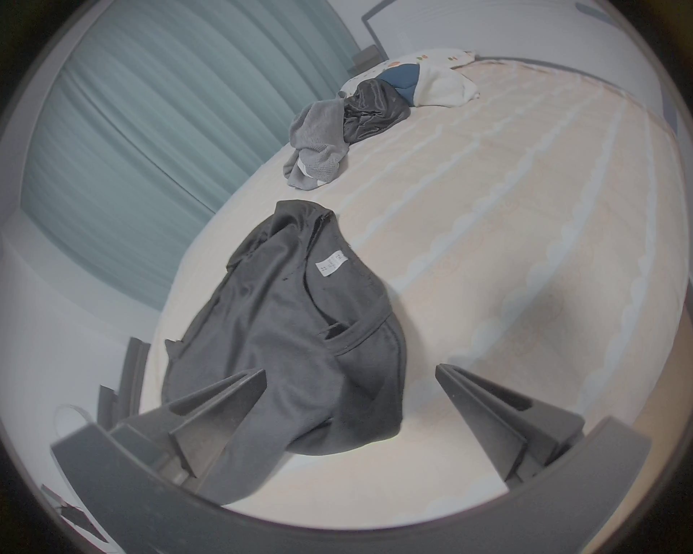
From the viewpoint of this shot, is pixel x=293, y=208 under 10 cm away? (Y/N)
Answer: N
which one is more distant pixel x=461, y=194 or pixel x=428, y=383
Answer: pixel x=461, y=194
Check whether the distance from the camera to pixel x=205, y=361 exceeds 13 cm. (Y/N)
Answer: Y
